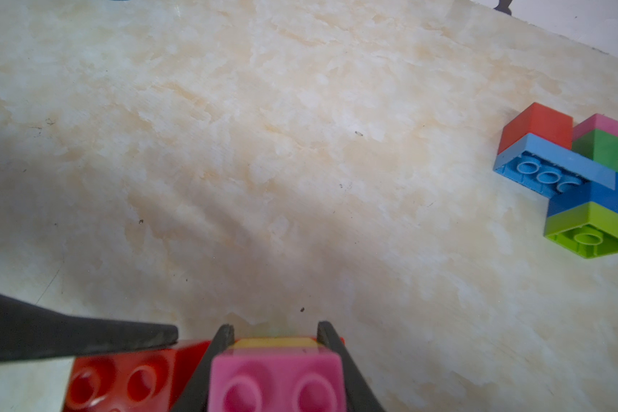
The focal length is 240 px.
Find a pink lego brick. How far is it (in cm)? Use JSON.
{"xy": [276, 385], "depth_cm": 5.5}
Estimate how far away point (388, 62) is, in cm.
27.9
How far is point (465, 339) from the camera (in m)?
0.166
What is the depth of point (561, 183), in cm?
19.9
